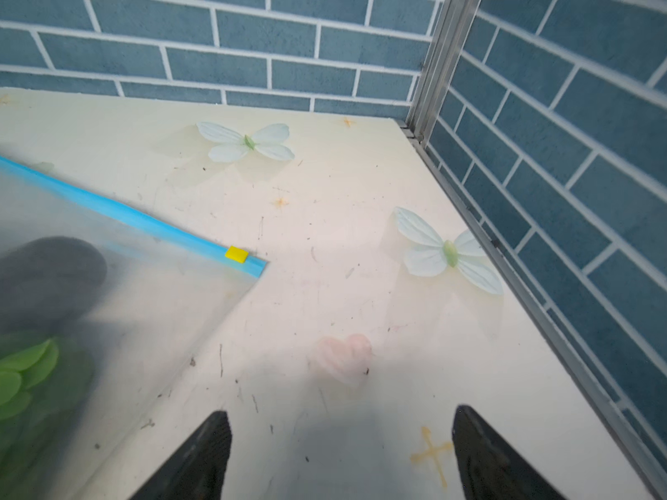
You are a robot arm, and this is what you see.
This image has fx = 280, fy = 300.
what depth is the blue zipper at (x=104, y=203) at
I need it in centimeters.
21.9 cm
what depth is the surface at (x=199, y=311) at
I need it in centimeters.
18.1 cm
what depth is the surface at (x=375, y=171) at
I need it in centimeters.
33.0 cm
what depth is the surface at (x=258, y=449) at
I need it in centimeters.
13.6 cm
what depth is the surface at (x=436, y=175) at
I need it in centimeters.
34.6 cm
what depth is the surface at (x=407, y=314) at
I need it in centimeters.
20.5 cm
